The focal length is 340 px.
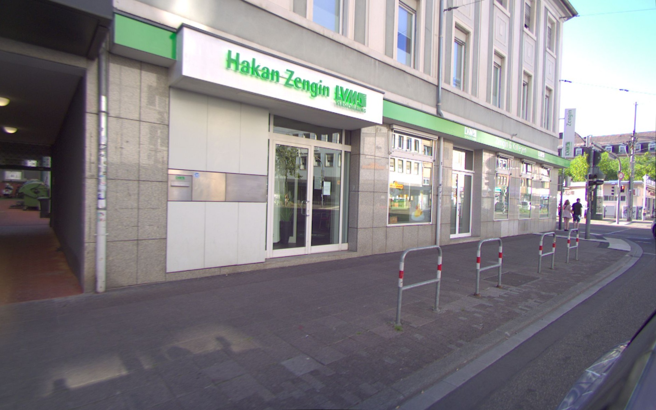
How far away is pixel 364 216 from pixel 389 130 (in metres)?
2.27

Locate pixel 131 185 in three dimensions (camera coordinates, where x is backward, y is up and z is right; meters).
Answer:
(-5.05, 0.22, -2.85)

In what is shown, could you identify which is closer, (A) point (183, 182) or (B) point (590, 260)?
(A) point (183, 182)

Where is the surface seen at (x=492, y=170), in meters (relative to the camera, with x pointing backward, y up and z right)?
(-12.78, 1.11, 6.35)

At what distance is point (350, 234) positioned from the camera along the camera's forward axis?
331 inches

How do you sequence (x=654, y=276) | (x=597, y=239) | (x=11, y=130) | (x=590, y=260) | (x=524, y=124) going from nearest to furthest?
(x=654, y=276) < (x=590, y=260) < (x=11, y=130) < (x=597, y=239) < (x=524, y=124)

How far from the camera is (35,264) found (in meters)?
6.18

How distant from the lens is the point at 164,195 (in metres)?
5.34

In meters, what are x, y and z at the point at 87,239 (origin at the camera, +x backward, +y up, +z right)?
(-4.73, -0.51, -3.29)

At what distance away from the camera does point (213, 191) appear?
5.87m

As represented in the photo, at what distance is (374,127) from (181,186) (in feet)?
16.0

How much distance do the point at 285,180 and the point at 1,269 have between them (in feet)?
19.6

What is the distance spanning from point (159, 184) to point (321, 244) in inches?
150

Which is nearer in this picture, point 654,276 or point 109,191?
point 109,191

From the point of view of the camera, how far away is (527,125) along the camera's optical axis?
14940 millimetres

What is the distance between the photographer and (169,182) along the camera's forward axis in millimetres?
5397

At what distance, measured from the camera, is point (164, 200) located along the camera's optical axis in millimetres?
5337

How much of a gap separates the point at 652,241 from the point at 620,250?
4.97 metres

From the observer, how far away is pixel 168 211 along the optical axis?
543 centimetres

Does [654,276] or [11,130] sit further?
[11,130]

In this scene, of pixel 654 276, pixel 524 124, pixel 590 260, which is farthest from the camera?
pixel 524 124

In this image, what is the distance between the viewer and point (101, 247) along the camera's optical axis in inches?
186

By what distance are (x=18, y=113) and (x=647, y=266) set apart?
15.1 meters
